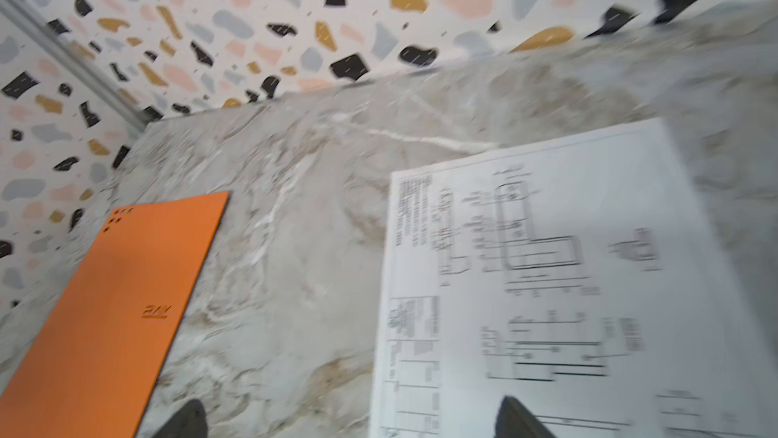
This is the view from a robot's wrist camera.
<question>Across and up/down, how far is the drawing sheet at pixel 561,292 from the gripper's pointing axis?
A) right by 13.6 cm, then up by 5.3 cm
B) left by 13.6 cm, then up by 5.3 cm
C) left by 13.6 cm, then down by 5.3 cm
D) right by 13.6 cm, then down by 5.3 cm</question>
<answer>D)</answer>
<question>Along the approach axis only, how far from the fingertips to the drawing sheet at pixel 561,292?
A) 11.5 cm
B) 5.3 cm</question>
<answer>A)</answer>
